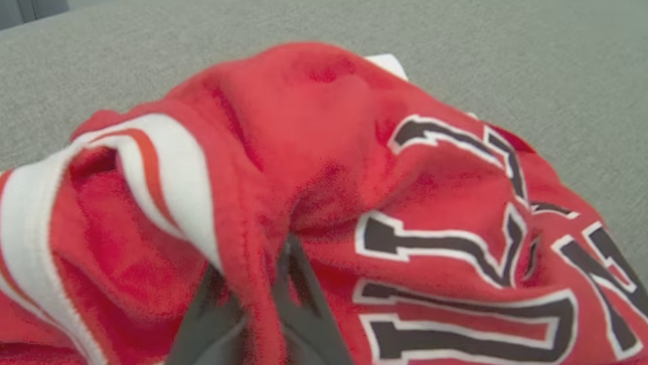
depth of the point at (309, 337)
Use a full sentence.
The camera sees the point at (309, 337) at a depth of 75 mm.
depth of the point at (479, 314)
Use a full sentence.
The camera sees the point at (479, 314) at a depth of 129 mm.
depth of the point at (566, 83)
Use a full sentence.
The camera sees the point at (566, 83) at a depth of 359 mm.
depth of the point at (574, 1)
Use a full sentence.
The camera sees the point at (574, 1) at a depth of 451 mm.
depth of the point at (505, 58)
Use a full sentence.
The camera sees the point at (505, 58) at a depth of 360 mm.
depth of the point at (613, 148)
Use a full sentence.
The camera sees the point at (613, 148) at a depth of 326 mm.
